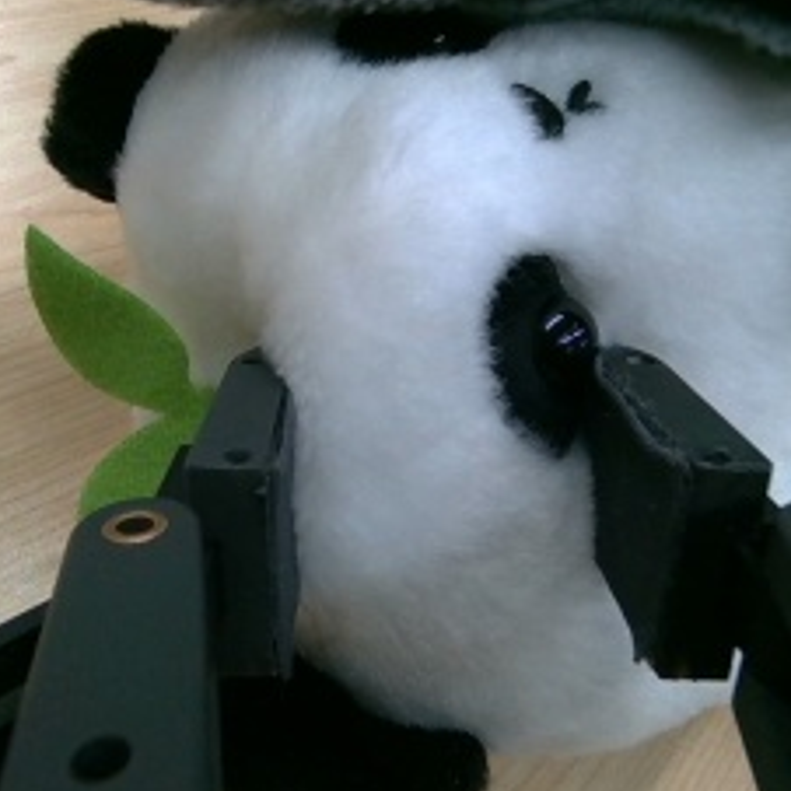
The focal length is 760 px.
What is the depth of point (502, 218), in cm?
9.8
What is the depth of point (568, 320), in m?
0.090
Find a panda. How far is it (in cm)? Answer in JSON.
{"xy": [393, 176], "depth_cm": 9.7}
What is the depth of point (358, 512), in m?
0.089
